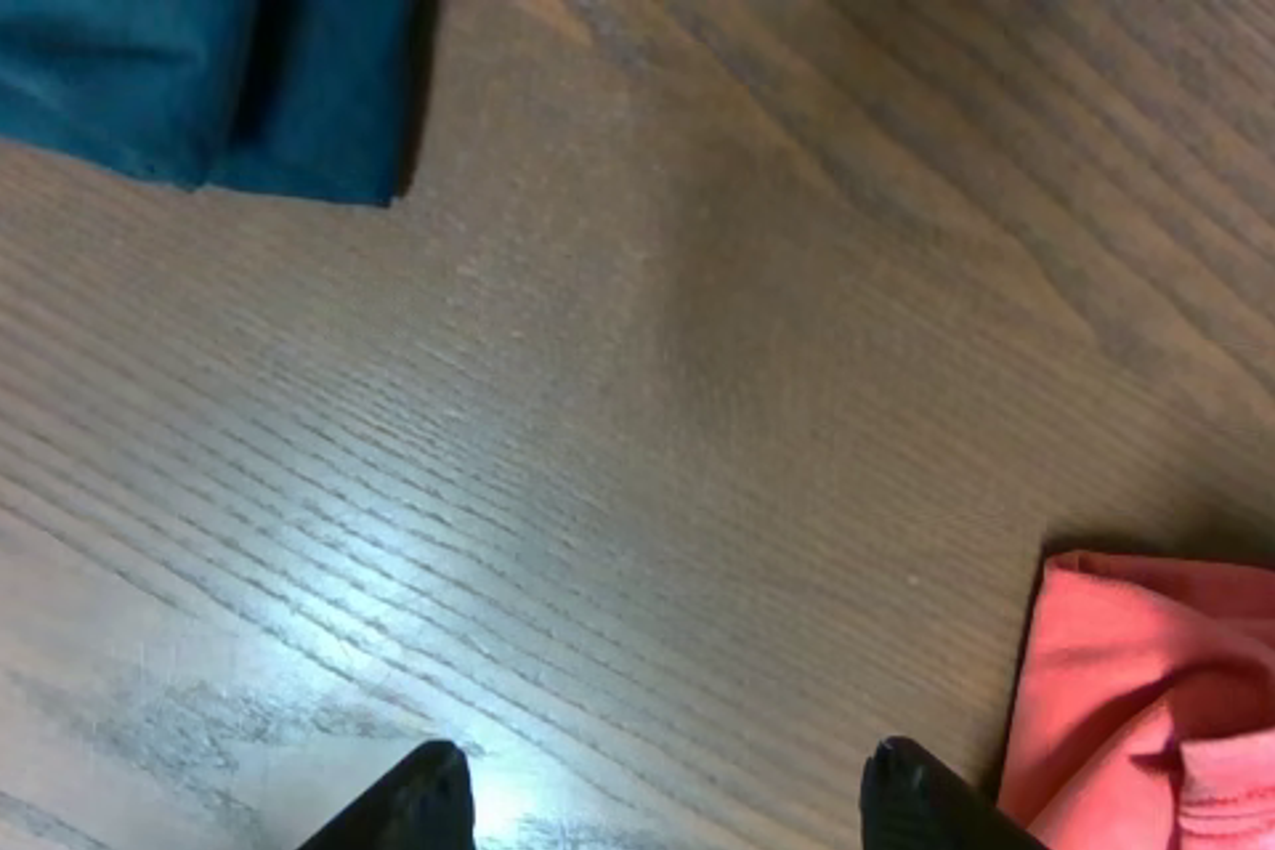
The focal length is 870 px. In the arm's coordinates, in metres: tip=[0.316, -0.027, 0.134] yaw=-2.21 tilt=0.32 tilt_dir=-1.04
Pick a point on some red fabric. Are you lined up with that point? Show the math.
Red fabric: at (1252, 822)
Spot straight below the gripper: (599, 519)
Error right in the image ≈ 0.149 m
Error up in the image ≈ -0.061 m
Image right, in the arm's axes = (cos(yaw), sin(yaw)) = (cos(-2.21), sin(-2.21)) = (-0.597, -0.803)
Image up, in the arm's axes = (-sin(yaw), cos(yaw)) = (0.803, -0.597)
Move = error right * image right + error up * image up = 0.149 * (-0.597, -0.803) + (-0.061) * (0.803, -0.597) = (-0.138, -0.083) m
New position = tip + move = (0.316, -0.027) + (-0.138, -0.083) = (0.178, -0.110) m
Length of the move = sqrt((-0.138)^2 + (-0.083)^2) = 0.161 m
Lined up (within 0.02 m)? 0.161 >= 0.02, so no
